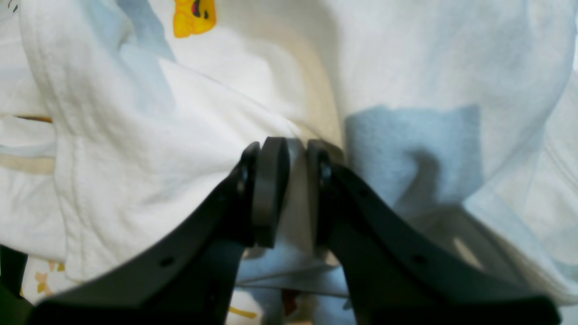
[request] I'd like the distance from the camera to pixel (179, 259). Roughly is fine.
[reply] About 6 centimeters
[request] how far away is pixel (209, 206) from the camera in this shot
Roughly is fine.
[reply] About 8 centimeters
[request] Report the depth value at pixel (162, 259). Roughly is fine.
[reply] About 6 centimeters
[request] How far apart, point to point, are pixel (465, 297) and pixel (209, 206)? Roughly is fine.
[reply] About 7 centimeters
[request] I need the depth offset of pixel (376, 209) relative to pixel (465, 297), please. Roughly is fine.
[reply] About 3 centimeters
[request] Range to pixel (144, 262)? Roughly is fine.
[reply] About 6 centimeters
[request] please estimate depth for pixel (142, 262)
Roughly is fine.
[reply] About 6 centimeters
